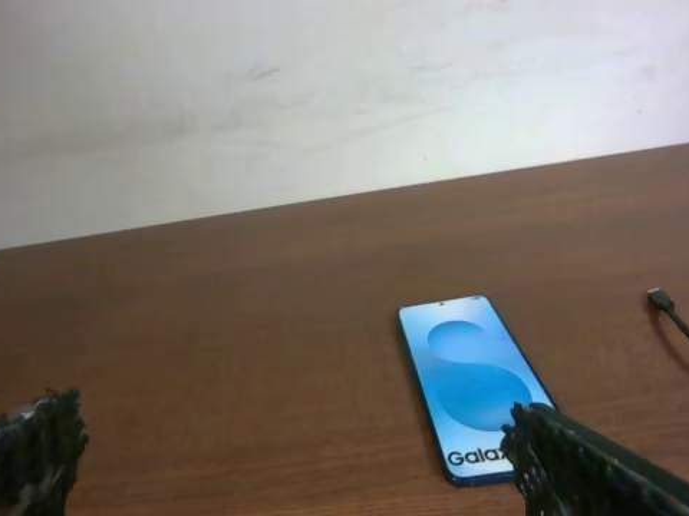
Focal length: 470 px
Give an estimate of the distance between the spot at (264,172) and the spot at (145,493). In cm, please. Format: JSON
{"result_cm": 42.1}

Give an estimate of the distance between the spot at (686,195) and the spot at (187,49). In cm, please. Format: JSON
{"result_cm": 56.4}

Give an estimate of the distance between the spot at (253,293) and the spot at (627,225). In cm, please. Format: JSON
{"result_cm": 37.1}

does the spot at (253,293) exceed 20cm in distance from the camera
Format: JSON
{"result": true}

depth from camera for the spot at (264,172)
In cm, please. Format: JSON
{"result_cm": 60.6}

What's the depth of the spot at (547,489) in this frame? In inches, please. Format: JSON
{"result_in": 3.5}

